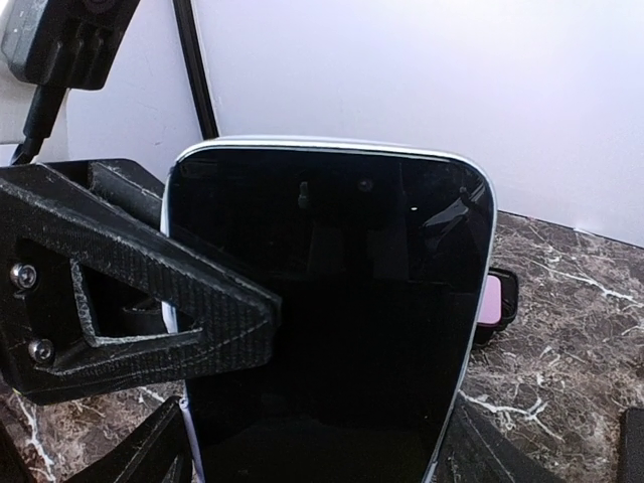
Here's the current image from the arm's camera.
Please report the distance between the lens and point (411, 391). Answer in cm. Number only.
8.0
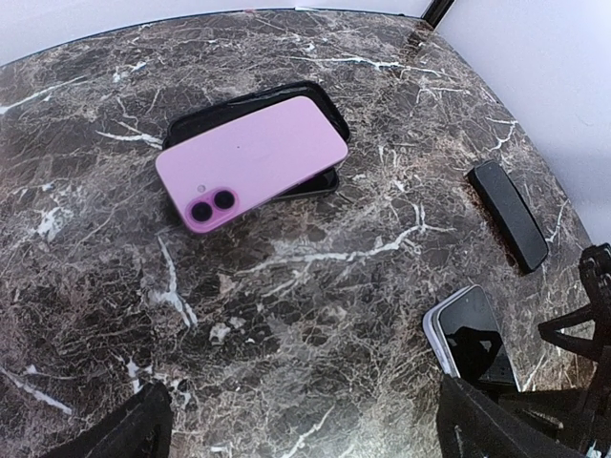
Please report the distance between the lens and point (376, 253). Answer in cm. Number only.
28.0
